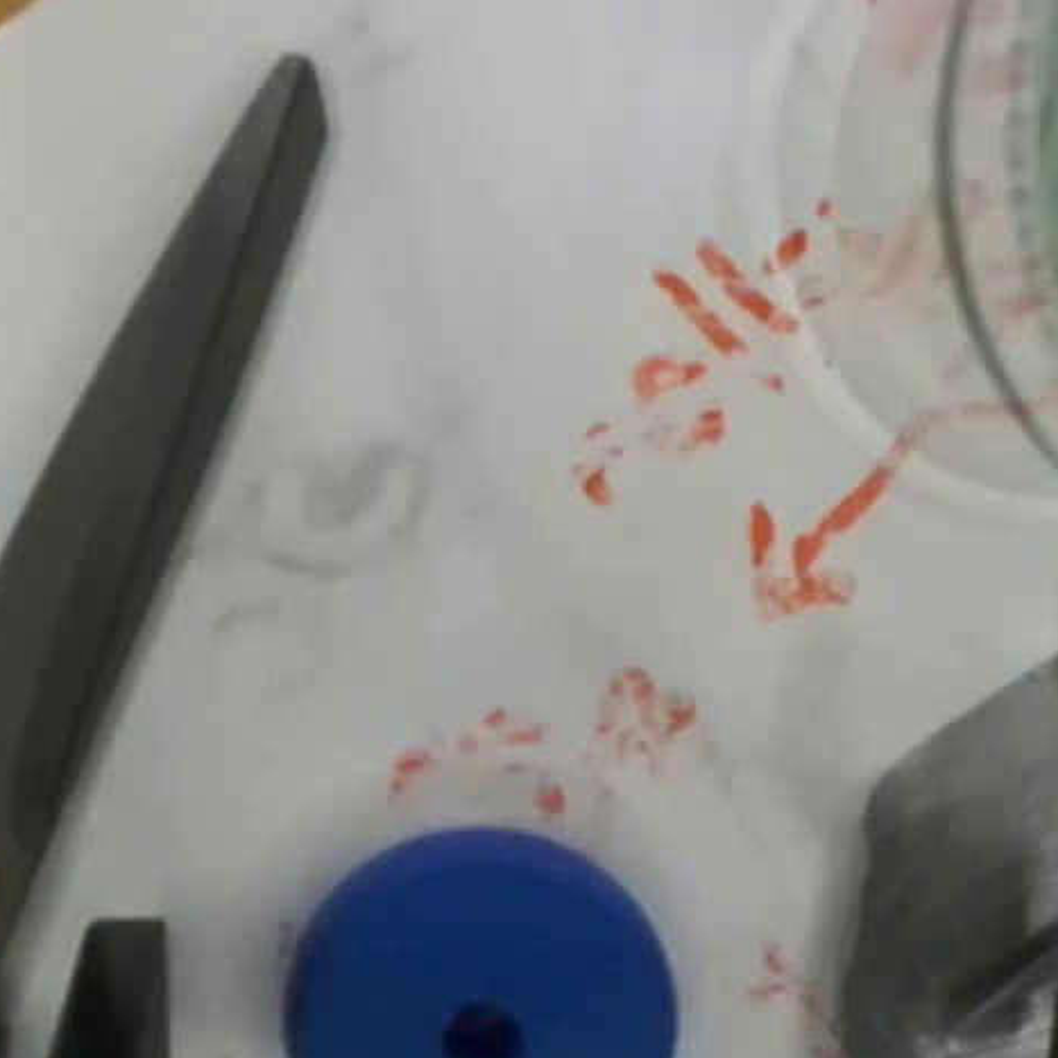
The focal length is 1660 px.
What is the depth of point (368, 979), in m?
0.157
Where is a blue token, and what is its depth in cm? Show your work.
Location: (483, 1004)
Edges: (286, 1018), (676, 1018)
Span in the image = 676 - 286 = 390 px
Real span ≈ 3.7 cm
Distance from the camera = focal length × real span / span in the image = 1660 × 3.7 / 390 = 15.7 cm
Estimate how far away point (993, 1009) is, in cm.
16.5
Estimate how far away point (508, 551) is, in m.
0.156
